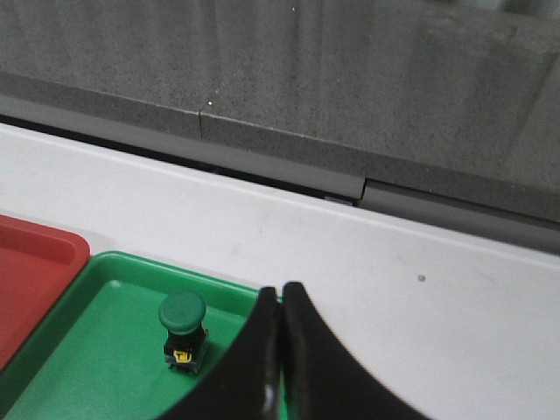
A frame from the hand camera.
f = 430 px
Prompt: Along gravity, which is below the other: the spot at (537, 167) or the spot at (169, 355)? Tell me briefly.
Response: It's the spot at (169, 355).

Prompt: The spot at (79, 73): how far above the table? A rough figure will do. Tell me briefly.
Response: It's 10 centimeters up.

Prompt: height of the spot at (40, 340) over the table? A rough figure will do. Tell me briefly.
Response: It's 2 centimeters up.

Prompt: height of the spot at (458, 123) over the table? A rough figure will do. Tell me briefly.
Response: It's 10 centimeters up.

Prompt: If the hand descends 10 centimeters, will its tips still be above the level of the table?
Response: yep

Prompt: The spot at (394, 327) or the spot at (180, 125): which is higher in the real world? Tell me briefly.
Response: The spot at (180, 125) is higher.

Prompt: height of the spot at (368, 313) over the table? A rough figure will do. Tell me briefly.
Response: Its height is 0 centimeters.

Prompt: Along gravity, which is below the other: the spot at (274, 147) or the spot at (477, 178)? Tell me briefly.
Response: It's the spot at (274, 147).

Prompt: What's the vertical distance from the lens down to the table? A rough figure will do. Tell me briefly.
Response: It's 39 centimeters up.

